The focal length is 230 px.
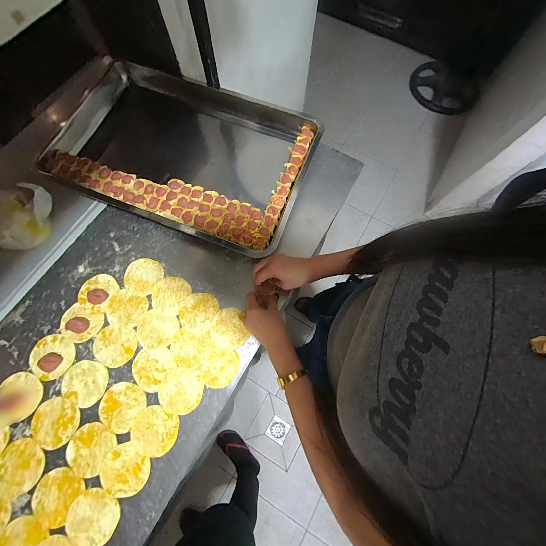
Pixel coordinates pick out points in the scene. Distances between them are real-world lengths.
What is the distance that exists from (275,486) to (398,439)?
1.266 m

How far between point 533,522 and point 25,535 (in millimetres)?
668

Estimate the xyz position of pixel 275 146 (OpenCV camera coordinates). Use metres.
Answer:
(0.007, -0.340, 0.631)

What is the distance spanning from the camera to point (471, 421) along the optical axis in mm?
131

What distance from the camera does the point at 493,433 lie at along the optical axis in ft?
0.404

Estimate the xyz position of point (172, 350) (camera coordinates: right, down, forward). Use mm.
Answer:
(-204, 158, 475)

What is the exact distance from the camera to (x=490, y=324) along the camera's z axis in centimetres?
14.8

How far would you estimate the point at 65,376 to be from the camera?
17.70 inches

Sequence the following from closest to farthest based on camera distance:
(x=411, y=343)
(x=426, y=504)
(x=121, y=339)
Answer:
(x=426, y=504), (x=411, y=343), (x=121, y=339)

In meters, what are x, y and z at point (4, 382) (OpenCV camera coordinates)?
(-0.509, 0.207, 0.443)

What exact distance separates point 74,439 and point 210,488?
2.810ft

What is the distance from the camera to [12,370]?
17.74 inches

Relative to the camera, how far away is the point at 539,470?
0.108 metres

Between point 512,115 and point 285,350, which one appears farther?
point 512,115

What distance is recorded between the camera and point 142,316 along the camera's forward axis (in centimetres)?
48.7

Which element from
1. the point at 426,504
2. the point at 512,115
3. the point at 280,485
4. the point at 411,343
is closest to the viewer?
the point at 426,504

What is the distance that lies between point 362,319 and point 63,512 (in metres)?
0.592

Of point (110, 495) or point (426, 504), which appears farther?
point (110, 495)

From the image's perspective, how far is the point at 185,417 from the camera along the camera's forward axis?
0.440 meters

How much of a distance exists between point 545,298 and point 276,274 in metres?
0.335

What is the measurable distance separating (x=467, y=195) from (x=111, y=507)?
1.764 m

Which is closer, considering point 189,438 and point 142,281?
point 189,438

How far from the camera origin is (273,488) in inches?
42.08
